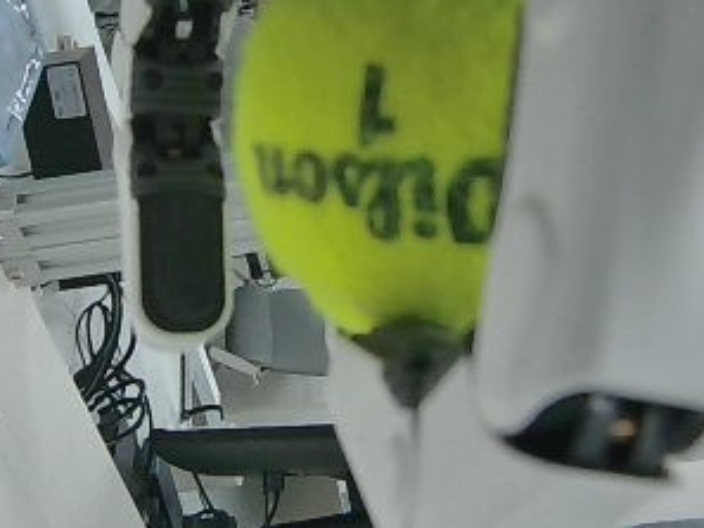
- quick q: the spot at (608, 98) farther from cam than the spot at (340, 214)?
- no
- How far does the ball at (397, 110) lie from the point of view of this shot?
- 10.9 centimeters
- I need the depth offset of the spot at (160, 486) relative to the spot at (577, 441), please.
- 113.6 centimeters
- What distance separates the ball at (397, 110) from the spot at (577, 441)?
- 3.8 centimeters
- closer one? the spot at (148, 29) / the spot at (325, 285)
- the spot at (325, 285)
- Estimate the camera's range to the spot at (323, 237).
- 11.6 centimeters
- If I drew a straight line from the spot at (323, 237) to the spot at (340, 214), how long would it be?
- 0.4 centimeters
